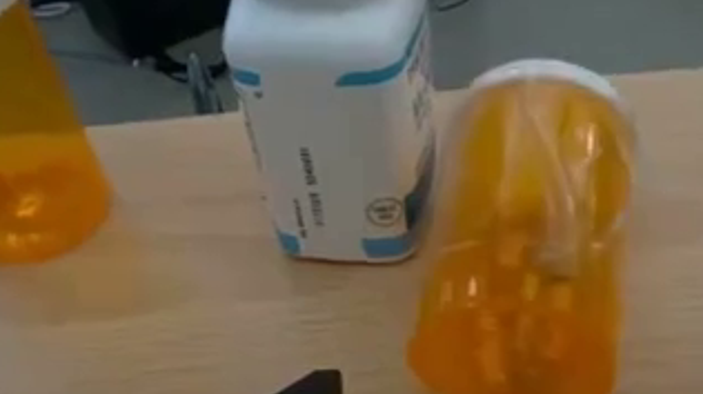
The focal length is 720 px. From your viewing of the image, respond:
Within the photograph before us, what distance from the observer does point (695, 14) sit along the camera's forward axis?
2.176 m

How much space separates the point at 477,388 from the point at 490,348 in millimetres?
13

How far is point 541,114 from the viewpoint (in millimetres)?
151

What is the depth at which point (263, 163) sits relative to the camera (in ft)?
0.560

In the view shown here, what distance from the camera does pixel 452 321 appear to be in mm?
130

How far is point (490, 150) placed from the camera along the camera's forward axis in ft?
0.489

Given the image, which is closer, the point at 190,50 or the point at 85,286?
the point at 85,286

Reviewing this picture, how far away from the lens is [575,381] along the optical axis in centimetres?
13.1

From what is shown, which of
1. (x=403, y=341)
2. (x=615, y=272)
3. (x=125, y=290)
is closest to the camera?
(x=615, y=272)

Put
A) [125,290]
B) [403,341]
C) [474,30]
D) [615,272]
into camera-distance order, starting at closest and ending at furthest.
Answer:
[615,272]
[403,341]
[125,290]
[474,30]

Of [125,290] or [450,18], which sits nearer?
[125,290]

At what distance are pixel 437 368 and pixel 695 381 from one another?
0.057 metres

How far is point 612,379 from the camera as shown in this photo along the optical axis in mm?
135

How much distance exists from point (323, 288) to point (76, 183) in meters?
0.070

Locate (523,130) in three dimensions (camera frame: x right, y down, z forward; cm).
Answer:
(3.6, -1.4, 14.9)

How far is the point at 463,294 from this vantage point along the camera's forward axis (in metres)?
0.128

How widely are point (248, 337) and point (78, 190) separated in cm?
6.4

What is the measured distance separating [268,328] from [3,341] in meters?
0.061

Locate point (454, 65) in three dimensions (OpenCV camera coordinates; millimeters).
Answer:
(301, -373, 2094)

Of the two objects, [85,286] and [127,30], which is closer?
[85,286]

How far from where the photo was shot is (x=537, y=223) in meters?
0.133

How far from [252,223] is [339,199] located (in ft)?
0.128

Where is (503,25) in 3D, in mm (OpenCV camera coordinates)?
(473, -525, 2239)
